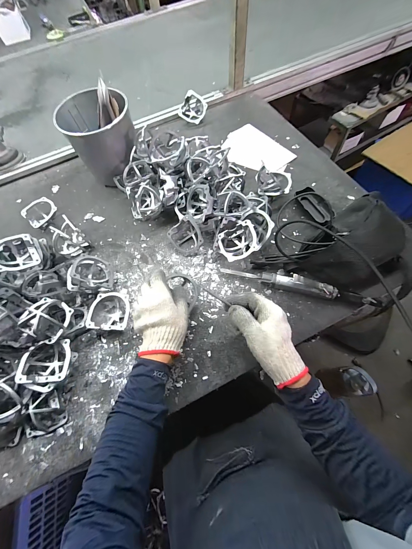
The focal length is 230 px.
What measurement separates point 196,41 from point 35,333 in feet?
4.376

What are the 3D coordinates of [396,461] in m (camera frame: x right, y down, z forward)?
(0.880, 0.863, 1.061)

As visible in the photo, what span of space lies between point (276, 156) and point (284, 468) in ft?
2.493

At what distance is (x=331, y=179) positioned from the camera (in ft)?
2.111

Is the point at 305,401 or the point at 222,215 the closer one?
the point at 305,401

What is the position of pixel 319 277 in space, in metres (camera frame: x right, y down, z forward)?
(0.259, 0.007, 0.524)

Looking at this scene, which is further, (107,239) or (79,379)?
(107,239)

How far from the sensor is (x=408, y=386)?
3.615 ft

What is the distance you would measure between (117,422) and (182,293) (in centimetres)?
23.8

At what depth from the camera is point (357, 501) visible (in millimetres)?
309

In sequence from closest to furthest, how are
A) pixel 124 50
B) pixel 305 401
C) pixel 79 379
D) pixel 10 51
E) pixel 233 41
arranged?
pixel 305 401 → pixel 79 379 → pixel 233 41 → pixel 124 50 → pixel 10 51

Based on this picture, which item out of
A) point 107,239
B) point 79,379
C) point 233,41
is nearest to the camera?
point 79,379

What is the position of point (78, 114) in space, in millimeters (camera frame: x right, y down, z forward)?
(-344, -433, 621)

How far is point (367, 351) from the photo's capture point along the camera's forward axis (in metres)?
1.180

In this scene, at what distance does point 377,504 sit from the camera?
0.953ft

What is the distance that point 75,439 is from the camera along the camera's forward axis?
1.377 ft

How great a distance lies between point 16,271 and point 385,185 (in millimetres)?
1945

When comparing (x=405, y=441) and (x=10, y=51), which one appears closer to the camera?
(x=405, y=441)

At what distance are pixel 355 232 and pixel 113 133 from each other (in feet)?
1.984

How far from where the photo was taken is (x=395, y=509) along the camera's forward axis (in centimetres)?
27.7

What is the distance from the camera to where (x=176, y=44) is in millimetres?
1044

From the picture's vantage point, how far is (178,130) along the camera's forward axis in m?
0.779

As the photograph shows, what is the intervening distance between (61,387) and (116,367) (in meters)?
0.110
